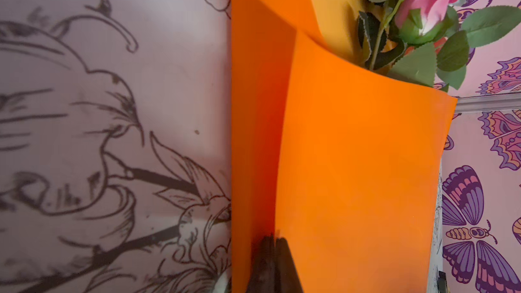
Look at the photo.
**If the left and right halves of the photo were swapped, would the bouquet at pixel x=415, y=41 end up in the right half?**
No.

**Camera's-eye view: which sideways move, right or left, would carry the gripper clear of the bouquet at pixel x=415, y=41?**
Left.

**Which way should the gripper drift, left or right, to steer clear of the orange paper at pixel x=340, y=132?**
Left.

